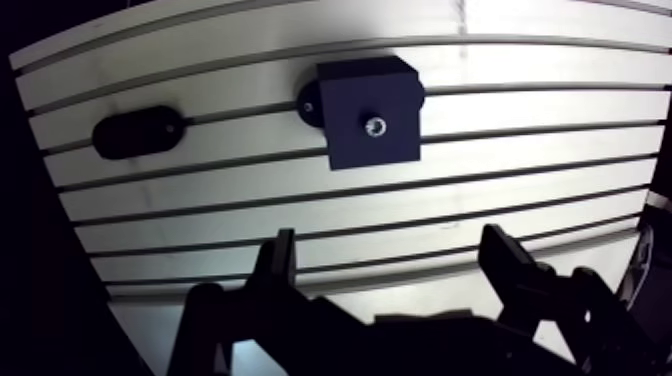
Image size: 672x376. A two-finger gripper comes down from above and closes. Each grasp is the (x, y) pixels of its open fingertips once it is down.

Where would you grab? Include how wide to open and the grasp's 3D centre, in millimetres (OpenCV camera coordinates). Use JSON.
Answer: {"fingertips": [[314, 118], [422, 108]], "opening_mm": 90, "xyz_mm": [39, -64, 307]}

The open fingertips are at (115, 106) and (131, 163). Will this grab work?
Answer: Yes

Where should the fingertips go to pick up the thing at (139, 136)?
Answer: [[122, 94], [140, 170]]

